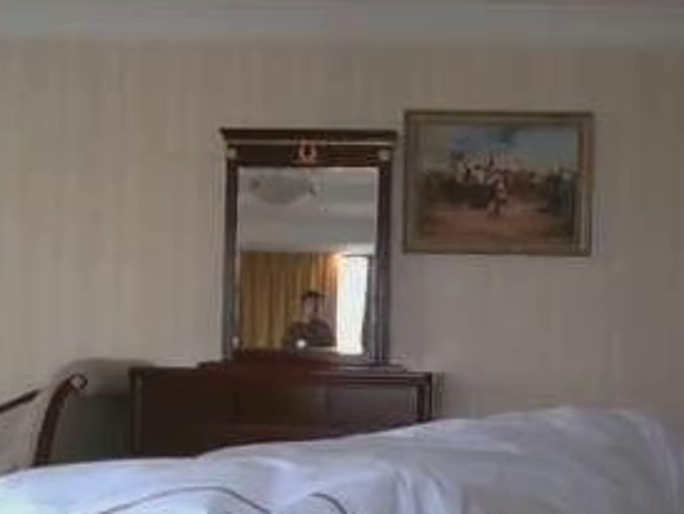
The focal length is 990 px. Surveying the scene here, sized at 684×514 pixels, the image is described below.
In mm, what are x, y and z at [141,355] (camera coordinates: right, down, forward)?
(-845, 429, 4343)

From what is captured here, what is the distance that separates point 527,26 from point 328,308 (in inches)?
57.07

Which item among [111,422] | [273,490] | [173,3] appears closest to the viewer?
[273,490]

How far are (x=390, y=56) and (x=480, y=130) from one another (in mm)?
495

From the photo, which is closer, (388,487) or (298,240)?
(388,487)

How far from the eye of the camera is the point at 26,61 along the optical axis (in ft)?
14.961

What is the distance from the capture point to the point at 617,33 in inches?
162.98

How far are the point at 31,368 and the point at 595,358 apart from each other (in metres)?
2.406

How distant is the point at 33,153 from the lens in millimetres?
4515

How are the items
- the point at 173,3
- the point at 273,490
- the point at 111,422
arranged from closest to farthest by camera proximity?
the point at 273,490 → the point at 111,422 → the point at 173,3

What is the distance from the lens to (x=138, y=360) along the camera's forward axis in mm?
4340

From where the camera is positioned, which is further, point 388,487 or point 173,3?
point 173,3

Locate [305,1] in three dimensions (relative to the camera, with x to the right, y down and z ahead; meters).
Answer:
(-0.136, -1.065, 4.381)

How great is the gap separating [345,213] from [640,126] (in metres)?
1.286

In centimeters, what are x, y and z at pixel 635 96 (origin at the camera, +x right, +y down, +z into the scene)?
(122.5, -67.6, 410.0)

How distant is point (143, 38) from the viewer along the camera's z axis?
448.5cm

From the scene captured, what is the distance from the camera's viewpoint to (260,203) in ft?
14.057

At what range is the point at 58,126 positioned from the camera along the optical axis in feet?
14.794

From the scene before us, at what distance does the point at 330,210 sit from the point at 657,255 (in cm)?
138.2

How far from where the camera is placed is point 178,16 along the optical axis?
4.469m

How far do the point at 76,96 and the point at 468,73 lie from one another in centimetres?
167.1

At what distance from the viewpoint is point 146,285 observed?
4375 mm
